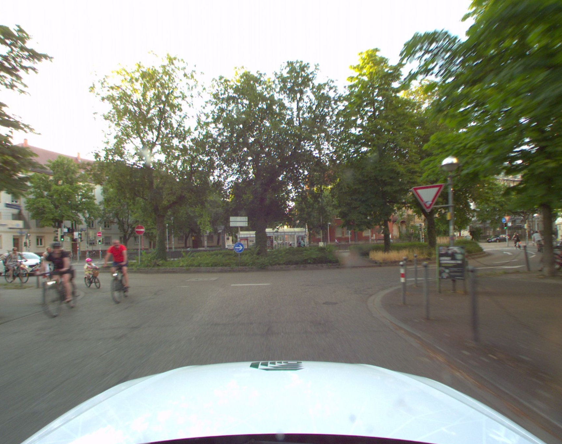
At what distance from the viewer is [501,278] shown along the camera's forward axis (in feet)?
35.0

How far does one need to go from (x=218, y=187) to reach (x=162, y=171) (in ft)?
13.9

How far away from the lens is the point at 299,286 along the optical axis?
33.9 ft

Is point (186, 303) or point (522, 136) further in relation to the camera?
point (186, 303)

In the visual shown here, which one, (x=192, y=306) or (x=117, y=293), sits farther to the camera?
(x=117, y=293)

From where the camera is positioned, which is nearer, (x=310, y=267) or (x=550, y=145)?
(x=550, y=145)

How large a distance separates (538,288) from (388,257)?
10.2 m

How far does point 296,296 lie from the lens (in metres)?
8.42

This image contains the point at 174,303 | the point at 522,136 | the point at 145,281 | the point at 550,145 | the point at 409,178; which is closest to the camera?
the point at 522,136

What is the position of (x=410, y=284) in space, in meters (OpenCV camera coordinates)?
(4.12, 1.99, 10.17)

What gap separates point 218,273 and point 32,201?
129 ft

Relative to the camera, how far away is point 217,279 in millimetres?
13429

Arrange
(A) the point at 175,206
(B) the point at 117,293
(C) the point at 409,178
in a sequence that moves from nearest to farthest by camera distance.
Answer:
(B) the point at 117,293, (C) the point at 409,178, (A) the point at 175,206

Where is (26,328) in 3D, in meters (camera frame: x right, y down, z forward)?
(-5.00, 2.06, 5.97)

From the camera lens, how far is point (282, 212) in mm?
22934

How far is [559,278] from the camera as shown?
9.98 metres

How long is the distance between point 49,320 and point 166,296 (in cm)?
300

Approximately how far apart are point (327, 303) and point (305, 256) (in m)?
11.0

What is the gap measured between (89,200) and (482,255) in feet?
162

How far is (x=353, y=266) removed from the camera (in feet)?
58.5

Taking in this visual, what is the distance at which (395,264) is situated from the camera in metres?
18.4

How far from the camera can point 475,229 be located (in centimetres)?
6879

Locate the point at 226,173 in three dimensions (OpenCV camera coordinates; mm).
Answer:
(-3423, -2912, 19763)
